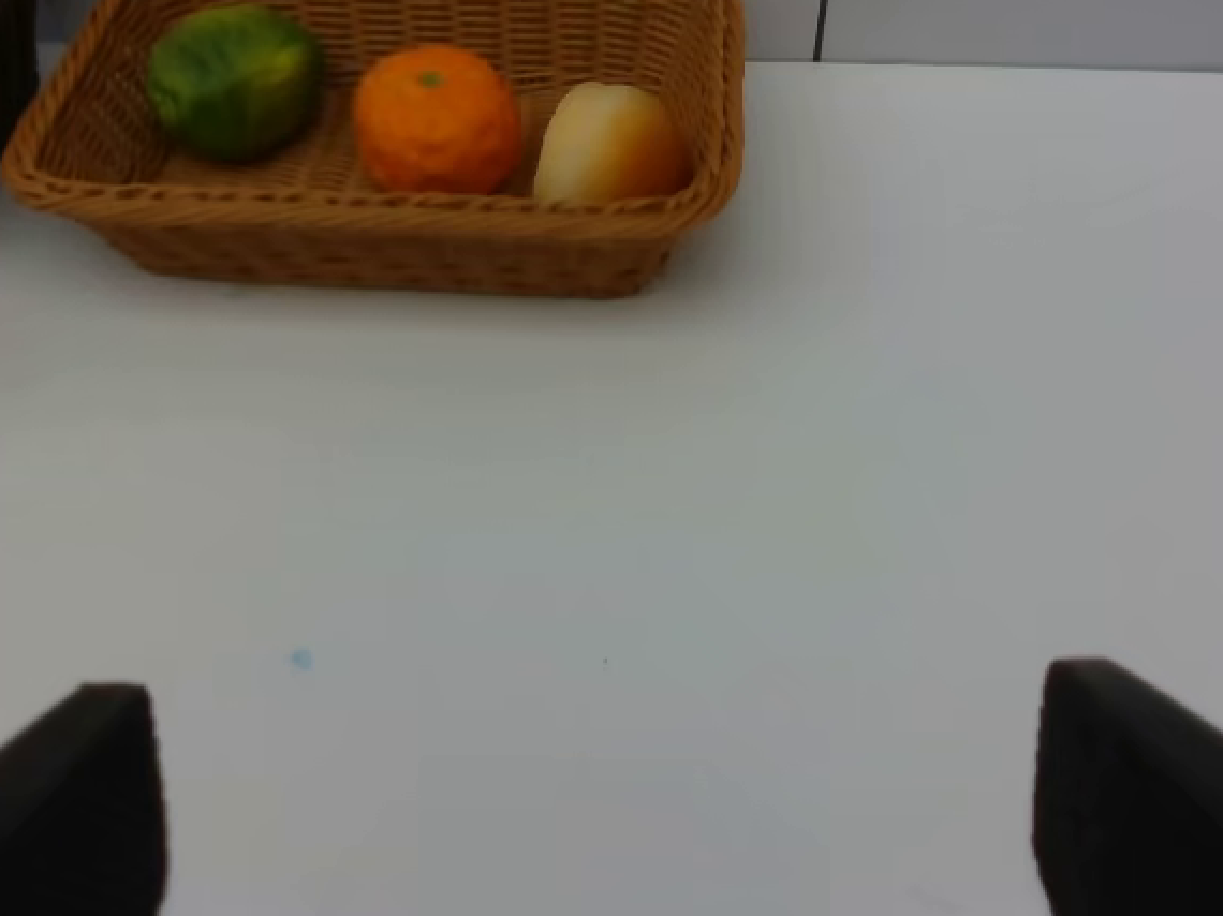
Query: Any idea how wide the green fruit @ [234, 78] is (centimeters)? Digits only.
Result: 7.7
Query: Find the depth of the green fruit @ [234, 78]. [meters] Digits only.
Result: 0.564
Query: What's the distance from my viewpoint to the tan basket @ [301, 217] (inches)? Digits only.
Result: 19.4
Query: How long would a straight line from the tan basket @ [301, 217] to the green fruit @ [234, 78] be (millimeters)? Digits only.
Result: 108
